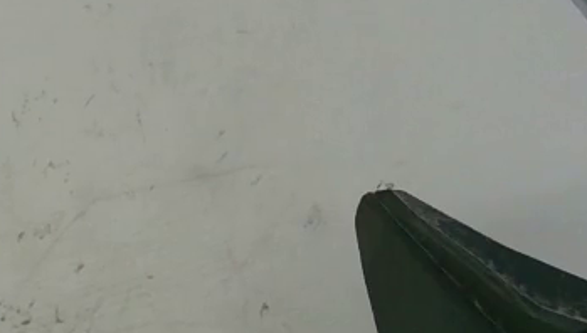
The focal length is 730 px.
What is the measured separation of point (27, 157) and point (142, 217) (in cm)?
9.3

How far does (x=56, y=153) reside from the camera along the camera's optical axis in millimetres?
439

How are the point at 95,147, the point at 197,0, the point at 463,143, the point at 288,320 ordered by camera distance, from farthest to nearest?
1. the point at 197,0
2. the point at 95,147
3. the point at 463,143
4. the point at 288,320

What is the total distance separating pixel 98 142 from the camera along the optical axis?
0.44 m

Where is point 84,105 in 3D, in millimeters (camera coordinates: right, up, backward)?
(-134, 39, -454)

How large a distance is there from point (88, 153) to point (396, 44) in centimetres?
19.5

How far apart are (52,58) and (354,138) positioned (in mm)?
214

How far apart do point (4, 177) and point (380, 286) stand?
1.156 feet

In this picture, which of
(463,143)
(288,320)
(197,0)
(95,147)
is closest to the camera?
(288,320)

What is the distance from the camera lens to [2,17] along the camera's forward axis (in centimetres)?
50.6

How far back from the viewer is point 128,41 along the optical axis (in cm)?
47.6

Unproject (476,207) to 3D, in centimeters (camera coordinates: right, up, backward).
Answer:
(8.9, -2.0, -38.4)

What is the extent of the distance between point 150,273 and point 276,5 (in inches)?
7.53

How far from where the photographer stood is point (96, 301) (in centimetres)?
38.5

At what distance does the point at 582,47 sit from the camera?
0.42 meters

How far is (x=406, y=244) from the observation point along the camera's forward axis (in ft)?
0.41

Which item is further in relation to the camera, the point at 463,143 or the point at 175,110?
the point at 175,110

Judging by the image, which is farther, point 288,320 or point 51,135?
point 51,135

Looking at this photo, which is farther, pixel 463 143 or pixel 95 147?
pixel 95 147

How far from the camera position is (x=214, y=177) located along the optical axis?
1.358ft

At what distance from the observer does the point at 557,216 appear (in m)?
0.38

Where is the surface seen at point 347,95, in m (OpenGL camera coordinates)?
(0.029, 0.041, -0.428)

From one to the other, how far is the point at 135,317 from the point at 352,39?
20.7 cm
